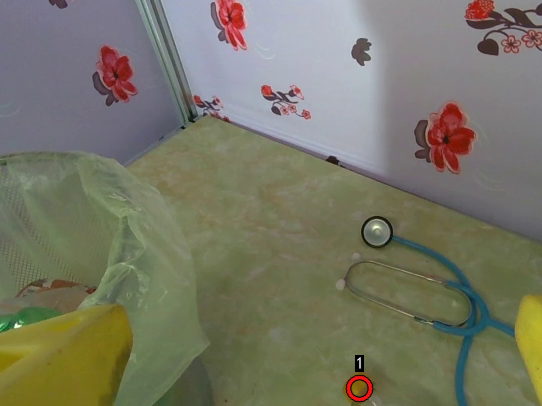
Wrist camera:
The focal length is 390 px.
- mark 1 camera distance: 15.4 in
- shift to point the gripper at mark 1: Right by 1.7 in and down by 11.6 in
